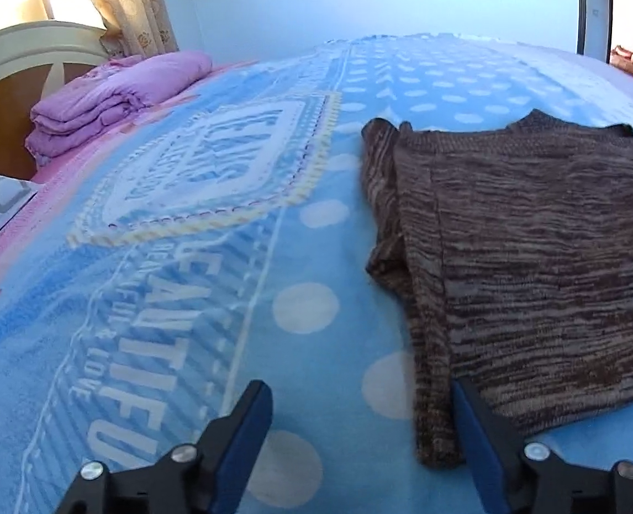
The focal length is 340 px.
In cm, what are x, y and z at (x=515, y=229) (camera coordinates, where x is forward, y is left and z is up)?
(15.7, -10.4, 1.7)

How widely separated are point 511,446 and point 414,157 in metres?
0.200

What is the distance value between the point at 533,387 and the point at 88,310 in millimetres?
249

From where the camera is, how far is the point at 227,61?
191.8 cm

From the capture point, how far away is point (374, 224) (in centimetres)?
19.1

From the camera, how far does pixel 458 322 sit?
0.412 feet

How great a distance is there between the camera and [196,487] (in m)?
0.061

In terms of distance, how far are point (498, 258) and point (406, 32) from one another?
2114 millimetres

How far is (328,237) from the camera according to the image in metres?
0.189

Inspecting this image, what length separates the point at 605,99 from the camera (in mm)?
353

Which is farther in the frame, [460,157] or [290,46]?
[290,46]

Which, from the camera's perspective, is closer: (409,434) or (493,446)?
(493,446)

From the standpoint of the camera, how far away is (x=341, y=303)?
0.151 m

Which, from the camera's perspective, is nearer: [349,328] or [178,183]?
[349,328]

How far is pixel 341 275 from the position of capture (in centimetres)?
16.5

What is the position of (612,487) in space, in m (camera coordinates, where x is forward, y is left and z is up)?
(0.039, -0.065, -0.050)

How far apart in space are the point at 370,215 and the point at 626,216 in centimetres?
17.6

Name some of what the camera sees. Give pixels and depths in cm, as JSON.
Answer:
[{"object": "blue blanket", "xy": [312, 310], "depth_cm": 15.1}, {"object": "brown knitted sweater", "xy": [577, 249], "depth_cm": 14.3}]
